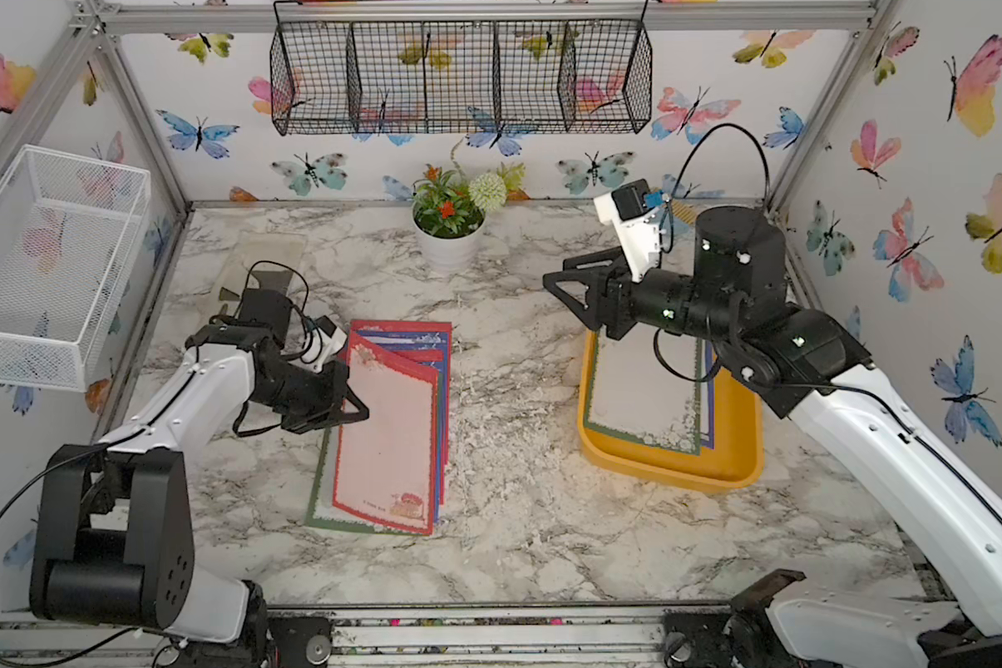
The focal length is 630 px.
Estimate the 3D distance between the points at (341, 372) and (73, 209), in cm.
41.5
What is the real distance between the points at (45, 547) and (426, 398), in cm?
58.3
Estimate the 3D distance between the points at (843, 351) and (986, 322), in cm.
44.7
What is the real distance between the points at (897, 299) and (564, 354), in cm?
50.4
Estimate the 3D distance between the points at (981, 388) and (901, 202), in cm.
28.3
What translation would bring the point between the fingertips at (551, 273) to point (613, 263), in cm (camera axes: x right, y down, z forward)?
5.0, -1.1, -6.7
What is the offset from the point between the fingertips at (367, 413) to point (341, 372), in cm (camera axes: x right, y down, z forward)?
-2.4, -6.8, -7.1
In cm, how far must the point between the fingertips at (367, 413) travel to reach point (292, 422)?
10.7
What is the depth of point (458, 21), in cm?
94.4
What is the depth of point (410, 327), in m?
1.05
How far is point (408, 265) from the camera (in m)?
1.14
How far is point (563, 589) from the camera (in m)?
0.80
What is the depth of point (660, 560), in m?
0.83
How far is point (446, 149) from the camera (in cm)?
105.3
